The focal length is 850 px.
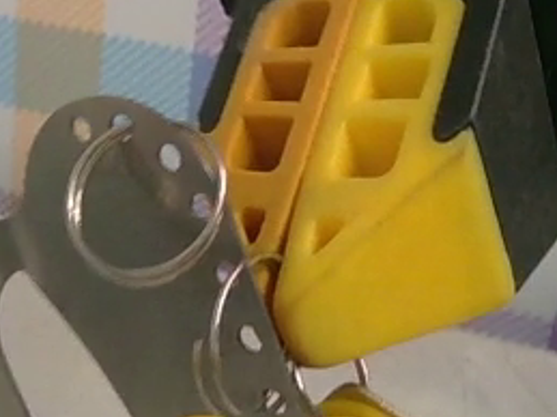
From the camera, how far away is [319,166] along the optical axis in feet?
0.42

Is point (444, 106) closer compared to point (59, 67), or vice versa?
point (444, 106)

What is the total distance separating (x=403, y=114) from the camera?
4.94 inches

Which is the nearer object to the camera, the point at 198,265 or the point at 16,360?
the point at 198,265

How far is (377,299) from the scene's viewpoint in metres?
0.12

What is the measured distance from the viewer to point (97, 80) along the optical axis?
2.554 feet

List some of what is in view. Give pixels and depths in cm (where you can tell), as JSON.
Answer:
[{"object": "plate", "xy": [97, 252], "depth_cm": 12.7}, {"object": "ring", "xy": [237, 349]}]

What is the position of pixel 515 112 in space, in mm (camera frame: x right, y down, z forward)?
(37, -15, 132)

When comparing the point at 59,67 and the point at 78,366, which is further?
the point at 59,67

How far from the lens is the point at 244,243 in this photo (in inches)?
4.72

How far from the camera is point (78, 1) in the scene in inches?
29.74

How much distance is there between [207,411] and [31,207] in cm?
4.1

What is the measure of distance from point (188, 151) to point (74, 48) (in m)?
0.69

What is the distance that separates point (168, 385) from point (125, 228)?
24mm

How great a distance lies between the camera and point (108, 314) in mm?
129

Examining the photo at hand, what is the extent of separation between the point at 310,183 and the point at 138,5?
0.65 metres

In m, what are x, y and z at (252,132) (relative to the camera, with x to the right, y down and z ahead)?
(-0.004, -0.013, 0.140)

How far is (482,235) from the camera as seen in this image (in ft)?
0.41
